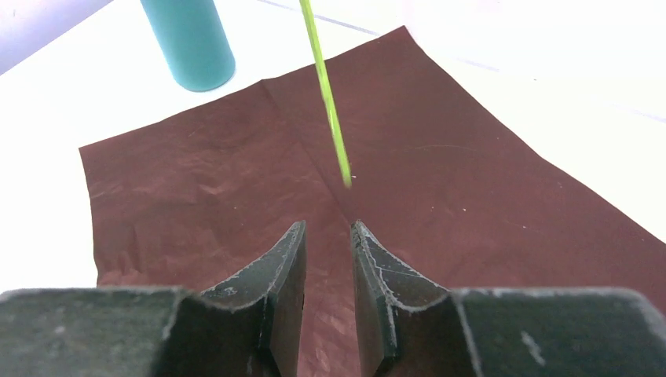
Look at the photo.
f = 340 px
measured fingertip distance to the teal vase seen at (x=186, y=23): 40.4cm
